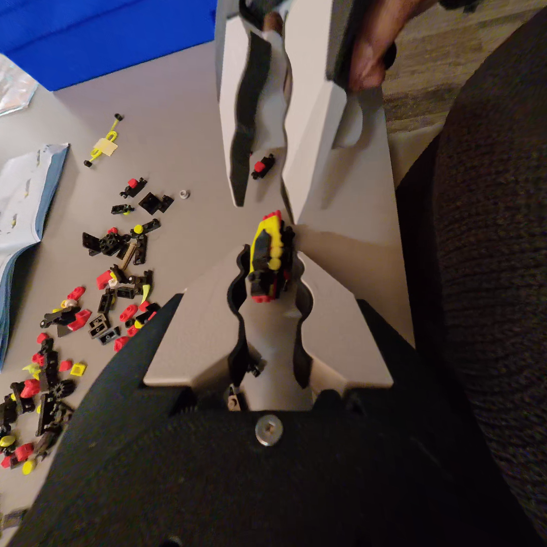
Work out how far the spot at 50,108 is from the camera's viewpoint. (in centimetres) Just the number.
32.0

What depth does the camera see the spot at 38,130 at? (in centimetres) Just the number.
31.0

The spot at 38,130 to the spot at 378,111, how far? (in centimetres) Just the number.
42.7

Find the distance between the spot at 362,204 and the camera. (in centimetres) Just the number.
17.4

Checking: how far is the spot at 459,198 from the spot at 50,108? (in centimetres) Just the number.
49.3

